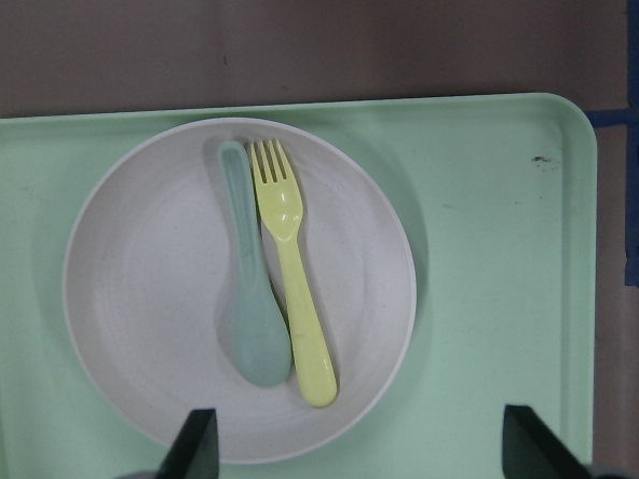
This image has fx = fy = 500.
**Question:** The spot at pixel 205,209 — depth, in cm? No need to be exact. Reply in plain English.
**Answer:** That's 30 centimeters.

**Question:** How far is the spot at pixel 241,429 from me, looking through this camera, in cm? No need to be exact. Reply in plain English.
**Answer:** Maybe 32 centimeters.

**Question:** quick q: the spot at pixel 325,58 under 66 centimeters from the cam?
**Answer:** yes

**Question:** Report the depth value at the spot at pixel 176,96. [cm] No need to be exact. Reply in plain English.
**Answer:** About 30 centimeters from the camera.

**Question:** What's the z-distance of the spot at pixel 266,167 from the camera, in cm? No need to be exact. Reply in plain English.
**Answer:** 29 centimeters.

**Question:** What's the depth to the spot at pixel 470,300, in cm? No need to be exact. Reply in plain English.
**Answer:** The spot at pixel 470,300 sits about 31 centimeters away.

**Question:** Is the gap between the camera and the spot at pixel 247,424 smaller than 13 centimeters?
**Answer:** no

